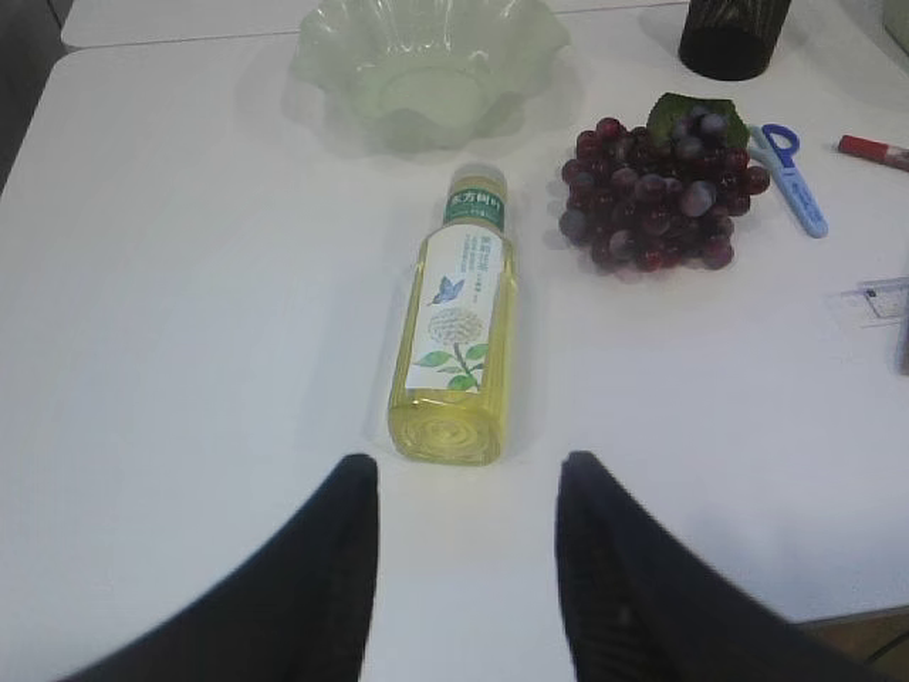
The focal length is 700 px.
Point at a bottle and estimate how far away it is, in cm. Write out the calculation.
Pixel: (459, 318)
Edges: (406, 310), (515, 320)
Size in the image = sqrt((515 - 406)^2 + (320 - 310)^2) = 109 px
True size ≈ 6.2 cm
Depth = focal length * true size / size in the image = 700 * 6.2 / 109 = 39.8 cm
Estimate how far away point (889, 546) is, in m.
0.36
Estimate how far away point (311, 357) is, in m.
0.43
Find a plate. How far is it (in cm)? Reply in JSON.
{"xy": [426, 71], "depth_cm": 61.8}
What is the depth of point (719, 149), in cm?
47.1
